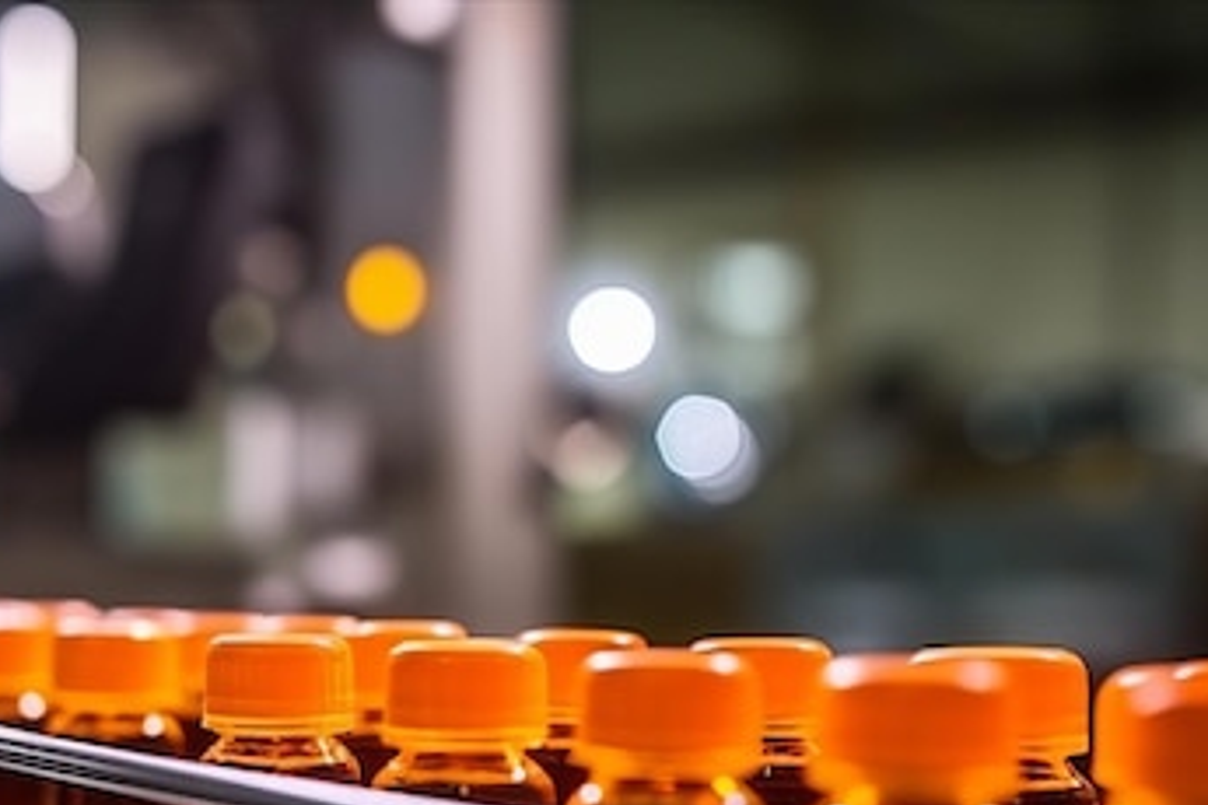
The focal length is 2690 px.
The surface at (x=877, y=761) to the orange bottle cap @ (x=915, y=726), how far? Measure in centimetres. 0.6
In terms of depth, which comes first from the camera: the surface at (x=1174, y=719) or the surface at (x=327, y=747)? surface at (x=1174, y=719)
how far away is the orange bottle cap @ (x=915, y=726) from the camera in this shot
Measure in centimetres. 30.5
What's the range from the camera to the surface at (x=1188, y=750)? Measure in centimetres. 28.5
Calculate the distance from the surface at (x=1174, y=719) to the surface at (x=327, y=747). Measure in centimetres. 12.8
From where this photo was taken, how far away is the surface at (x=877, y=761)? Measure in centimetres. 30.8
